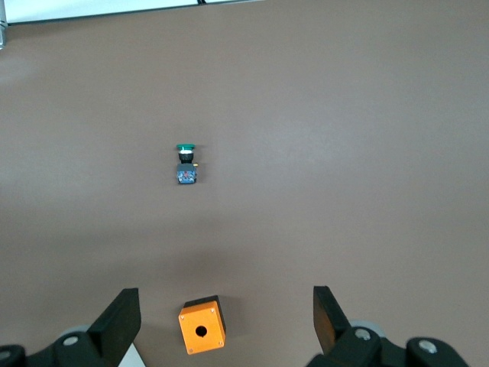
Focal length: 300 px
the orange box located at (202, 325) lateral position vs fingertips:
left: 6.7 centimeters
TCP approach offset of the orange box:
36.3 centimeters
wrist-cam vertical offset from the gripper's centerline to the orange box:
down: 24.8 centimeters
